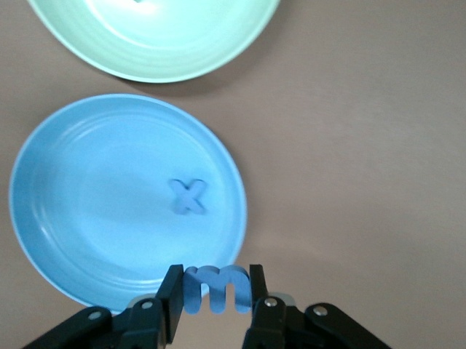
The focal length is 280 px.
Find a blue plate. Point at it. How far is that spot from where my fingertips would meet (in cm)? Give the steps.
Where the fingertips would meet: at (216, 278), depth ≈ 16.4 cm
Blue plate: at (127, 190), depth ≈ 26.7 cm
Ahead = object depth - fingertip depth = 26.7 - 16.4 = 10.3 cm
Right of the fingertips ≈ -9.1 cm
Down from the fingertips ≈ -4.5 cm
Total distance = √(ahead² + right² + down²) = √(10.3² + (-9.1)² + (-4.5)²) = 14.5 cm
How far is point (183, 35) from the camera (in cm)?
23.8
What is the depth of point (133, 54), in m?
0.236
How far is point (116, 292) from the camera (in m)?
0.281
